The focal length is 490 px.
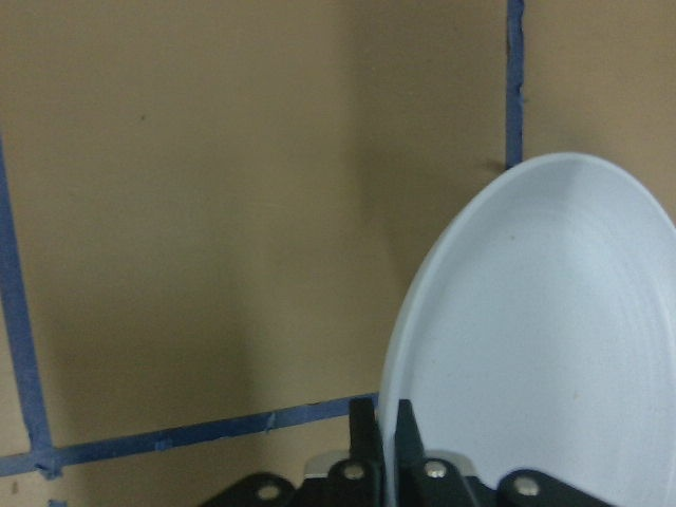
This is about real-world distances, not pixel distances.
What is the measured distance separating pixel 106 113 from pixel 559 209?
19.3cm

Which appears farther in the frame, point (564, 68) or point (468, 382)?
point (564, 68)

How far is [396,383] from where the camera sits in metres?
0.147

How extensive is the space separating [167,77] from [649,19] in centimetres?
23.2

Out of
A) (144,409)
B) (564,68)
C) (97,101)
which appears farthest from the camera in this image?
(564,68)

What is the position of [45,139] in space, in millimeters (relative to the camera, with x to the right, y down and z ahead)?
(-115, -45, 191)

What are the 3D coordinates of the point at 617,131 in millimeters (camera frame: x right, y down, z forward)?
(139, -62, 246)

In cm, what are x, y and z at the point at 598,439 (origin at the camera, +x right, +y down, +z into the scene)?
(12.2, 8.7, 23.1)

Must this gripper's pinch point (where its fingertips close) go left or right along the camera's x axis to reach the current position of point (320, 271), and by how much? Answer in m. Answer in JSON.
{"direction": "left", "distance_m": 0.022}

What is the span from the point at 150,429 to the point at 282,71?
0.166 m

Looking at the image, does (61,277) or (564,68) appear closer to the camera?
(61,277)

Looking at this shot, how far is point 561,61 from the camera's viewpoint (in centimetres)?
23.5

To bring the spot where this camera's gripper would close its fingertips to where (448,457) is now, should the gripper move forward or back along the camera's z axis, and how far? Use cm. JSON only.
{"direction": "back", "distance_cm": 3.9}

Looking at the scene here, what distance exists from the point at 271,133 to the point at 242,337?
91 millimetres

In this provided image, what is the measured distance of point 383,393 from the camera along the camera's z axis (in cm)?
14.6

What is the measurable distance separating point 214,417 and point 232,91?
0.471ft

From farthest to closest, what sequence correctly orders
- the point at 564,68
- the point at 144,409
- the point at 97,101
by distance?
the point at 564,68 → the point at 144,409 → the point at 97,101

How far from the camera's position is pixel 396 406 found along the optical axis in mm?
144

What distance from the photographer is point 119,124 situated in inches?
7.72

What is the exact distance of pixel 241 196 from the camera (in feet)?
0.691

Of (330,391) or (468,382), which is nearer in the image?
(468,382)

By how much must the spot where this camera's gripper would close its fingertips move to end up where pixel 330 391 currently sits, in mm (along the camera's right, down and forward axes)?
(-17, 7, 71)

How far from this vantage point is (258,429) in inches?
8.94

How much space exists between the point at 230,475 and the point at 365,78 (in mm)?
191

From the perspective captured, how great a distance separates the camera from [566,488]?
0.344ft

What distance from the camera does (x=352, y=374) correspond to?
23.2cm

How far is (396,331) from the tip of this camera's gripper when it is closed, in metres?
0.033
